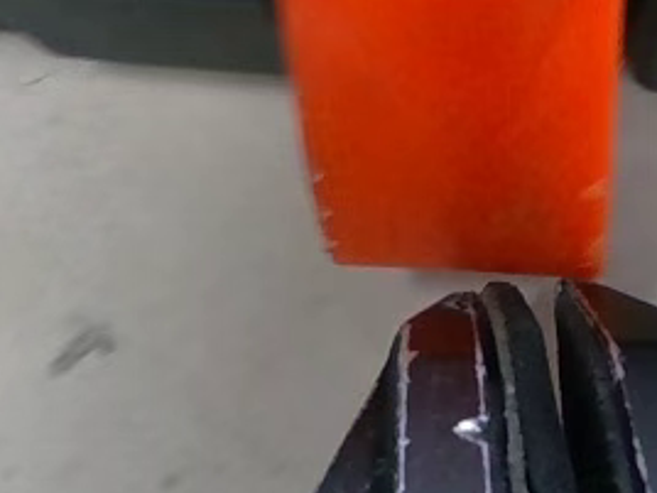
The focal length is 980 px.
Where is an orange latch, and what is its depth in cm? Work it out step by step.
Location: (447, 67)
Opposite edges: (288, 68), (621, 68)
Span in pixels = 621 - 288 = 333 px
Real span ≈ 2.6 cm
Depth = focal length · real span / span in pixels = 980 · 2.6 / 333 = 7.7 cm
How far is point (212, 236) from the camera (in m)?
0.11
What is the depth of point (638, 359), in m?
0.08
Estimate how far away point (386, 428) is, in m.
0.07
